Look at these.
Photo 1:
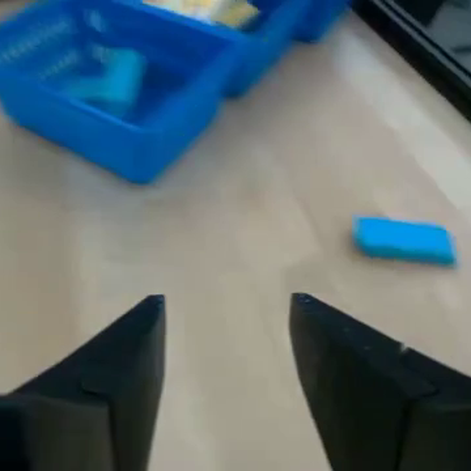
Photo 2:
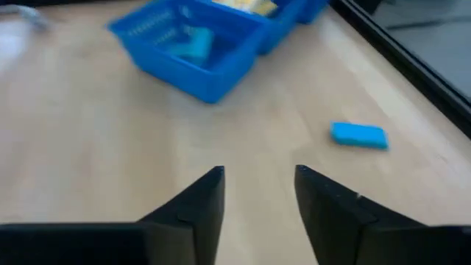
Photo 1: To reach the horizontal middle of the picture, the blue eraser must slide left.
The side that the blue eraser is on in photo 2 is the right.
